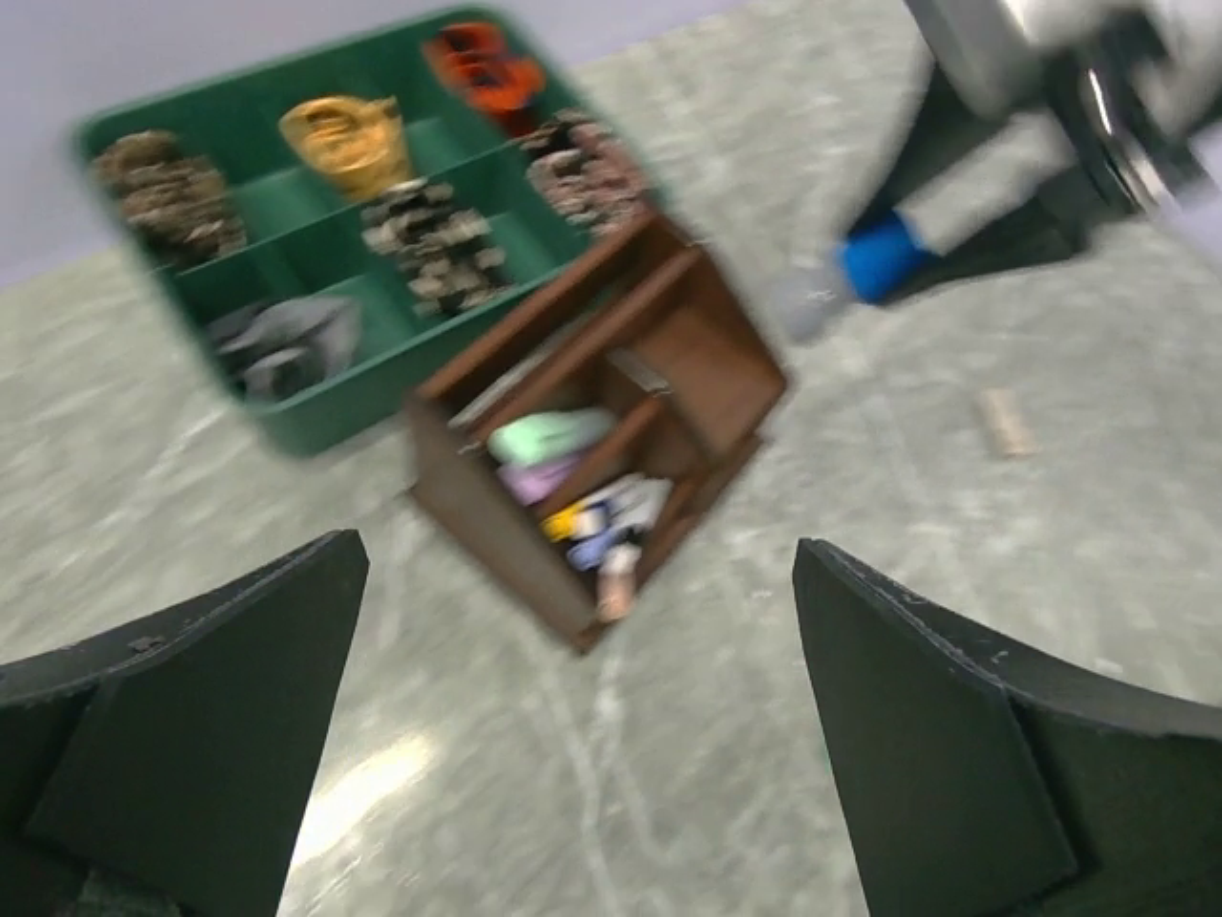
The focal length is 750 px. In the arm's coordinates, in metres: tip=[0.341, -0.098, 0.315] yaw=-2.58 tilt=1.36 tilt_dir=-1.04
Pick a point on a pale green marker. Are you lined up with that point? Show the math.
Pale green marker: pixel (537, 438)
Spot straight below the gripper: (516, 740)
Gap right in the image ≈ -0.004 m
Gap up in the image ≈ 0.111 m
Image right, in the arm's axes = (cos(yaw), sin(yaw)) = (cos(-2.58), sin(-2.58)) = (-0.846, -0.533)
Image up, in the arm's axes = (-sin(yaw), cos(yaw)) = (0.533, -0.846)
Move = gap right × image right + gap up × image up = -0.004 × (-0.846, -0.533) + 0.111 × (0.533, -0.846) = (0.063, -0.092) m
Target = tip + move = (0.341, -0.098) + (0.063, -0.092) = (0.404, -0.190) m
Length of the move = √(0.063² + (-0.092)²) = 0.112 m
Lined up (within 0.02 m)? 0.112 ≥ 0.02, so no
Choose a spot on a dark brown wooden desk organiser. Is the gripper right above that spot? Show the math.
Dark brown wooden desk organiser: pixel (673, 354)
Spot straight below the gripper: (516, 740)
Gap right in the image ≈ 0.073 m
Gap up in the image ≈ 0.204 m
Image right, in the arm's axes = (cos(yaw), sin(yaw)) = (cos(-2.58), sin(-2.58)) = (-0.846, -0.533)
Image up, in the arm's axes = (-sin(yaw), cos(yaw)) = (0.533, -0.846)
Move = gap right × image right + gap up × image up = 0.073 × (-0.846, -0.533) + 0.204 × (0.533, -0.846) = (0.047, -0.211) m
Target = tip + move = (0.341, -0.098) + (0.047, -0.211) = (0.388, -0.309) m
Length of the move = √(0.047² + (-0.211)²) = 0.216 m
Lined up (within 0.02 m)? 0.216 ≥ 0.02, so no
